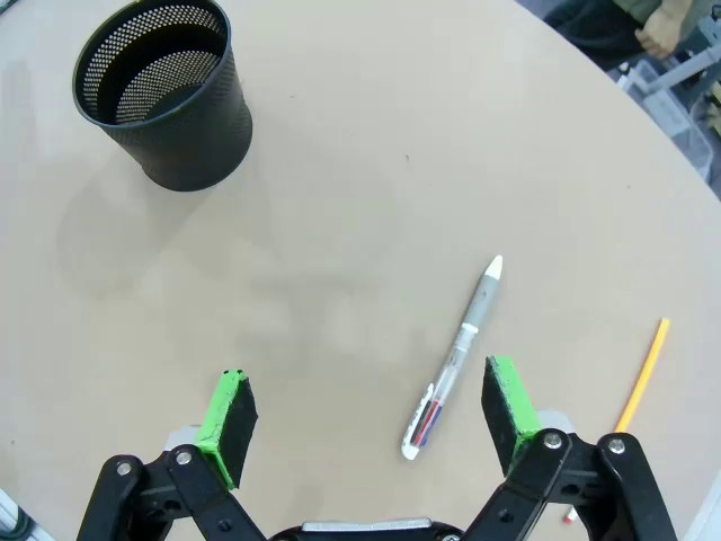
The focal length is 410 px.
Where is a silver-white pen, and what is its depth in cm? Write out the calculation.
Position in the image: (455, 360)
Edge pixels: (405, 459), (501, 256)
Size in pixels = √((501 - 405)² + (459 - 256)²) = 225 px
Real size ≈ 14.5 cm
Distance from the camera = focal length · real size / size in pixels = 410 · 14.5 / 225 = 26.4 cm
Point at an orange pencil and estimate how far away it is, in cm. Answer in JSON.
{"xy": [644, 375], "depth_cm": 27.4}
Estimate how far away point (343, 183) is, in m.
0.255
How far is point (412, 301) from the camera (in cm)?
25.5
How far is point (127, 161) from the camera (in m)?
0.236
